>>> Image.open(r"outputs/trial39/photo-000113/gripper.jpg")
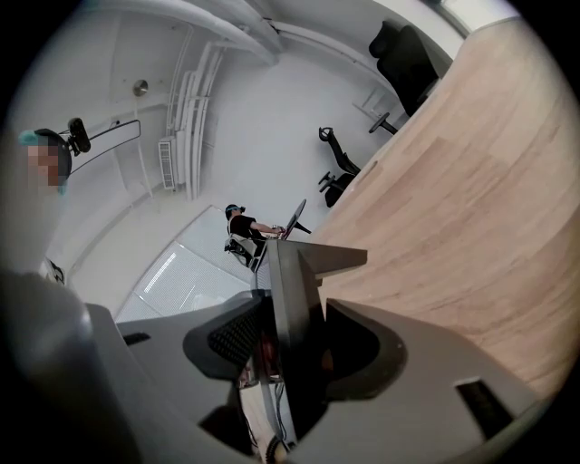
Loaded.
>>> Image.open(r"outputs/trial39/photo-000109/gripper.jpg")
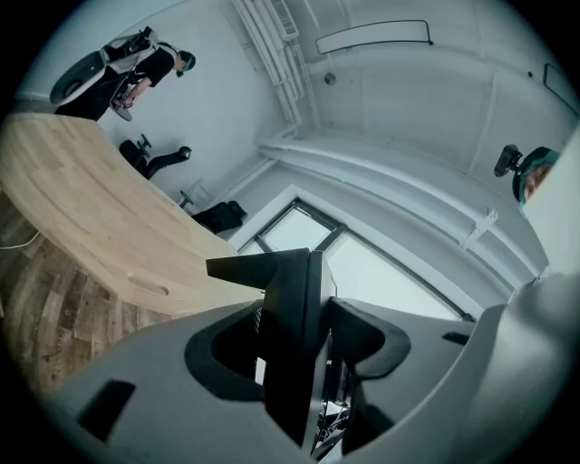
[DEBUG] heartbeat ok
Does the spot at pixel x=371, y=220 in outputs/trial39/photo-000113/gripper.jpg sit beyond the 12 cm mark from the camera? Yes
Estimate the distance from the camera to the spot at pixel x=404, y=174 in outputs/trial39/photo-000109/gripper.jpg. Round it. 82 cm
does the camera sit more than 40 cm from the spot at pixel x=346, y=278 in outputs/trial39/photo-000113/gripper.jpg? No
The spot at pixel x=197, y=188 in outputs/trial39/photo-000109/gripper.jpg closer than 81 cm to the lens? No
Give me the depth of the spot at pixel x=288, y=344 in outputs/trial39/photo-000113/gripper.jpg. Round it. 7 cm
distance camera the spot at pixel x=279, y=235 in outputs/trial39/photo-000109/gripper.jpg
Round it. 199 cm
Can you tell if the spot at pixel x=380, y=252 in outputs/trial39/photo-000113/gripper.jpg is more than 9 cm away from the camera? Yes
